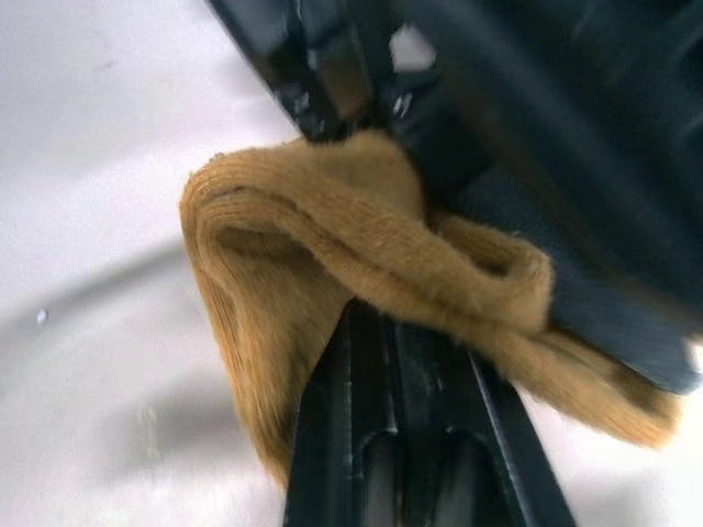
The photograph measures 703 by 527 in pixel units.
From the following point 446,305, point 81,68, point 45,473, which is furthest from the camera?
point 81,68

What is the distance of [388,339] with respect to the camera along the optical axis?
0.216 feet

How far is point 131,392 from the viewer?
0.097 meters

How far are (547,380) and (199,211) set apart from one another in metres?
0.063

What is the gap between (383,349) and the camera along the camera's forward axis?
64 mm

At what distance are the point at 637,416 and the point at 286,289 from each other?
63 millimetres

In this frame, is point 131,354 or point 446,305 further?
point 131,354

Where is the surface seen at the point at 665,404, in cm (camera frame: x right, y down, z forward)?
(5.6, 2.5, 7.6)

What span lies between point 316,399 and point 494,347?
26 mm

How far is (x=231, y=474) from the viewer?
0.301ft

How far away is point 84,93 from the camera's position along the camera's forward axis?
12.4 cm

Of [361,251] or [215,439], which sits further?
[215,439]

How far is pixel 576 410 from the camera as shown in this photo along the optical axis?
6.8 cm

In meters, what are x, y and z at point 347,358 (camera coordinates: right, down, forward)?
(0.000, 0.014, 0.063)

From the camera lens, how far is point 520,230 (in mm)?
67

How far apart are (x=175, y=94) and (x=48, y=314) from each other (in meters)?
0.069

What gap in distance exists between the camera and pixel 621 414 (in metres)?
0.070

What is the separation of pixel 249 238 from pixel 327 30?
3.8cm

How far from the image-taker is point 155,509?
9.0 centimetres

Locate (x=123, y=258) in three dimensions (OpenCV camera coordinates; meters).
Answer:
(-0.055, -0.001, 0.107)

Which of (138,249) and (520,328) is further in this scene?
(138,249)

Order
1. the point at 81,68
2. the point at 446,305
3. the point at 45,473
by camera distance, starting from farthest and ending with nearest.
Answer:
the point at 81,68 > the point at 45,473 > the point at 446,305
